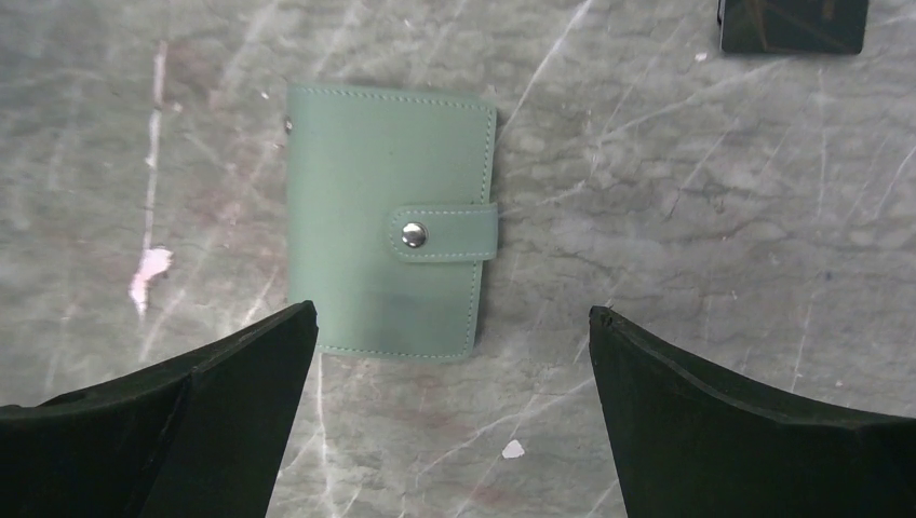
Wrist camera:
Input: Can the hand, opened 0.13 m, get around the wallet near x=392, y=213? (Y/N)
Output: Y
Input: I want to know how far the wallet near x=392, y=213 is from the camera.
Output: 0.183 m
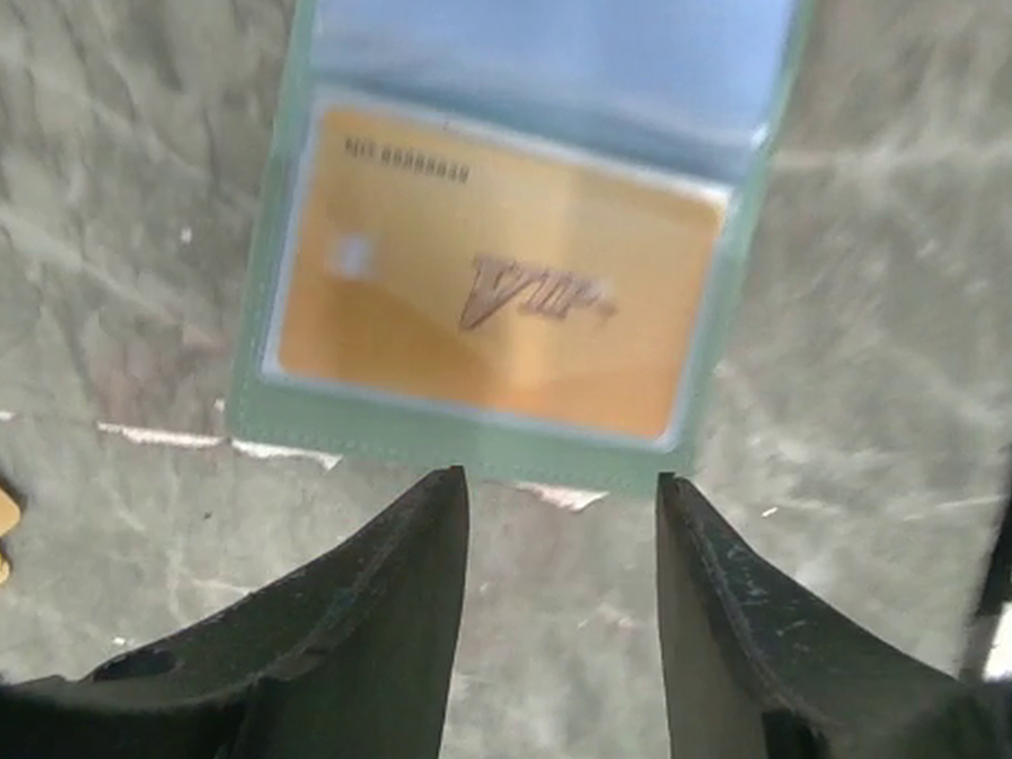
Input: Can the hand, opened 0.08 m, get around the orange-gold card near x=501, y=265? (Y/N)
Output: Y
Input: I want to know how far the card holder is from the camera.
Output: 0.192 m
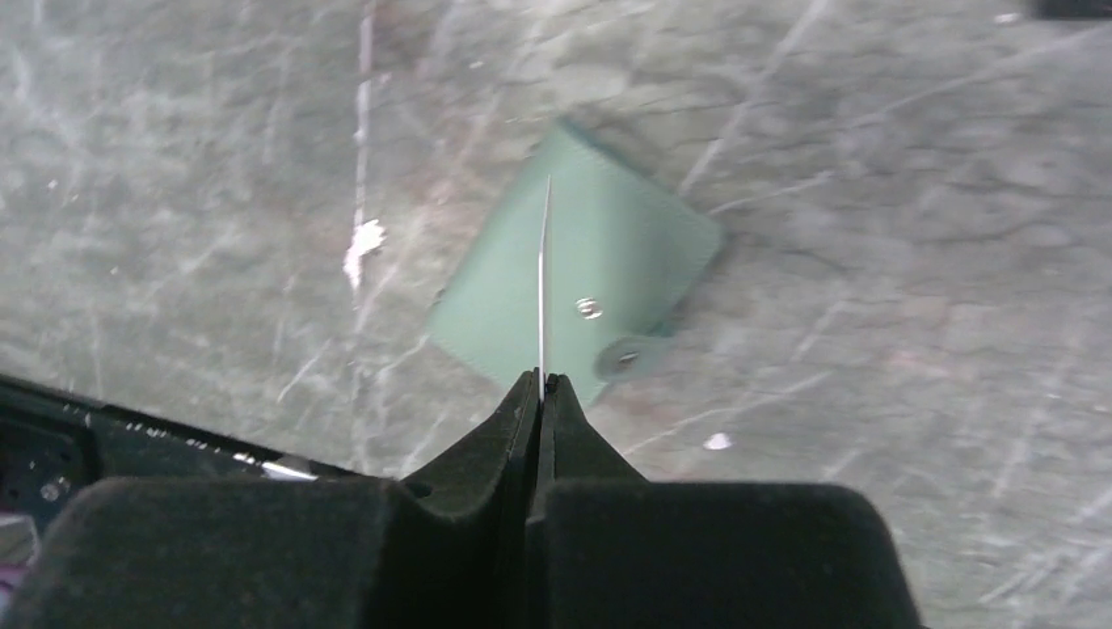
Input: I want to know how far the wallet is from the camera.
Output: 0.207 m
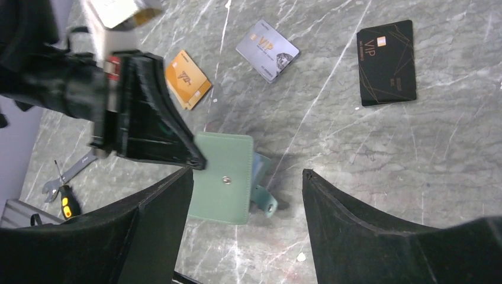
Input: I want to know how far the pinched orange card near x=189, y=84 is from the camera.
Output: 0.413 m
